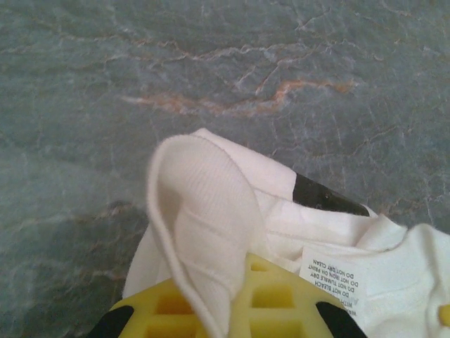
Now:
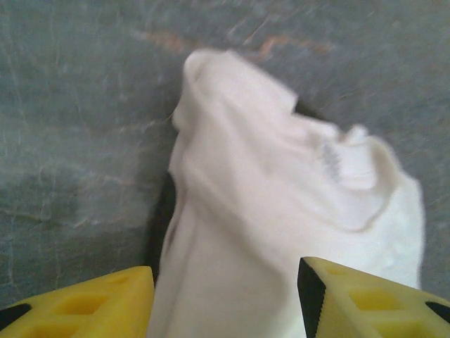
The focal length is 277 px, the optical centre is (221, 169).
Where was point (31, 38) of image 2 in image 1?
[9, 122]
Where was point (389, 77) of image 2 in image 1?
[426, 108]
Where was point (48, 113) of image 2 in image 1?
[25, 204]
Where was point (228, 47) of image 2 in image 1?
[236, 102]
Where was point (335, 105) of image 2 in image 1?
[368, 148]
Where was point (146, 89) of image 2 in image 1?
[142, 160]
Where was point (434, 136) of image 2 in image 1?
out of view
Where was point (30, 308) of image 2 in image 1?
on the gripper
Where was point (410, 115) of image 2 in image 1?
out of view
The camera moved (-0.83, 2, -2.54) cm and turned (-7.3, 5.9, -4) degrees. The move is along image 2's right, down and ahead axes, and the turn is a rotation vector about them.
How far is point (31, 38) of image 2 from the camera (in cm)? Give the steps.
Match in image 1: (9, 122)
Lens distortion: small
With the camera's turn undone = (9, 122) rotated by (7.3, -5.9, 4) degrees = (-44, 60)
Parallax in x = -44 − 31 = -75 px
Pixels from centre = -44 − 221 = -265 px
Depth = (focal length × move right − pixels from centre × move ahead) ÷ parallax = (277 × (-0.83) − (-265) × (-2.54)) ÷ (-75) = (-229.91 − 673.1) ÷ (-75) = -903.01 ÷ (-75) = 12.0 cm
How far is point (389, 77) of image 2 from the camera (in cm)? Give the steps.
Match in image 1: (426, 108)
Lens distortion: small
With the camera's turn undone = (426, 108) rotated by (7.3, -5.9, 4) degrees = (395, 89)
Parallax in y = 89 − 77 = 12 px
Pixels from centre = 89 − 169 = -80 px
Depth = (focal length × move down − pixels from centre × move ahead) ÷ parallax = (277 × 2 − (-80) × (-2.54)) ÷ 12 = (554 − 203.2) ÷ 12 = 350.8 ÷ 12 = 29.2 cm
